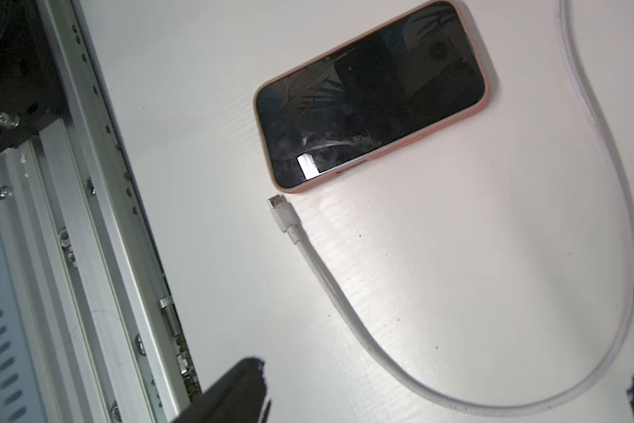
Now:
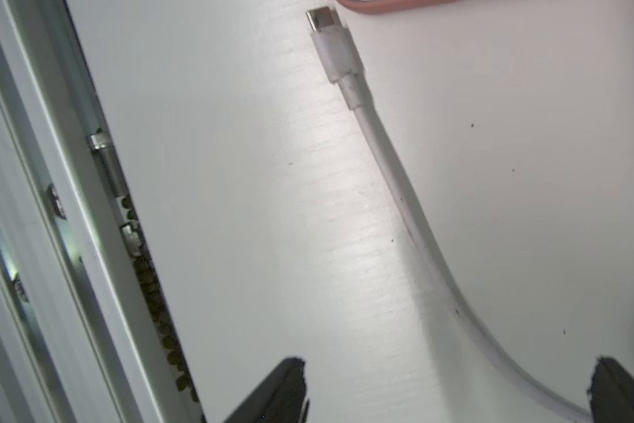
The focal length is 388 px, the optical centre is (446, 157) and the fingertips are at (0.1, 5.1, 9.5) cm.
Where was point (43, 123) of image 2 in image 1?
[135, 298]
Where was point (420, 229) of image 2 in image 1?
[341, 303]
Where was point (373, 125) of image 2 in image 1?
[308, 249]
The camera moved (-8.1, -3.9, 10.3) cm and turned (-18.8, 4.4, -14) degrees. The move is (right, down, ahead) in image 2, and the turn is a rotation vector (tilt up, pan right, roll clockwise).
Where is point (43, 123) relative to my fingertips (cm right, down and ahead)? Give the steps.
In image 1: (135, 298)
Lens distortion: small
Without the rotation = (135, 298) rotated by (18.8, -4.4, 14) degrees = (84, 87)
Shift in x = 84 - 43 = 41 px
Pixels from centre = 84 - 446 = -362 px
Depth = (focal length · move right - pixels from centre · move ahead) / shift = (388 · (-8.1) - (-362) · 10.3) / 41 = (-3142.8 - (-3728.6)) / 41 = 585.8 / 41 = 14.3 cm
Right of the camera = (x - centre x) · depth / focal length = (43 - 446) · 14.3 / 388 = -14.9 cm
Down from the camera = (y - centre y) · depth / focal length = (123 - 157) · 14.3 / 388 = -1.3 cm
From the fingertips = (right, down, depth) - fingertips = (-14.9, -1.3, 14.3) - (0.1, 5.1, 9.5) = (-15.0, -6.4, 4.8) cm
Is that point where the fingertips would close? no
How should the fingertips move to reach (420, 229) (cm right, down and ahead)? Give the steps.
In image 1: (341, 303)
Lens distortion: small
Without the rotation = (341, 303) rotated by (18.8, -4.4, 14) degrees = (299, 141)
Shift in x = 299 - 420 = -121 px
Pixels from centre = 299 - 446 = -147 px
Depth = (focal length · move right - pixels from centre · move ahead) / shift = (388 · (-8.1) - (-147) · 10.3) / (-121) = (-3142.8 - (-1514.1)) / (-121) = -1628.7 / (-121) = 13.5 cm
Right of the camera ≈ -0.9 cm
Down from the camera ≈ 2.3 cm
From the fingertips = (right, down, depth) - fingertips = (-0.9, 2.3, 13.5) - (0.1, 5.1, 9.5) = (-1.0, -2.8, 4.0) cm
Is that point where the fingertips would close? no
